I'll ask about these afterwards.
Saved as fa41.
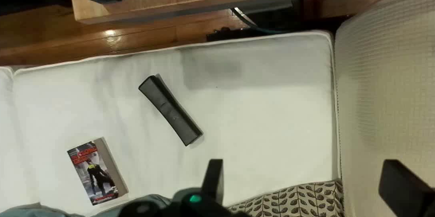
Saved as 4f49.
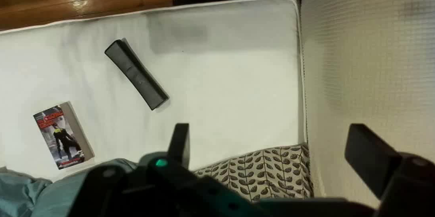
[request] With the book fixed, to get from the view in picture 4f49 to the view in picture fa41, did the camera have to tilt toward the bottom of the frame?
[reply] no
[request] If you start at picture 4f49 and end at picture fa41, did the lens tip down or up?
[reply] up
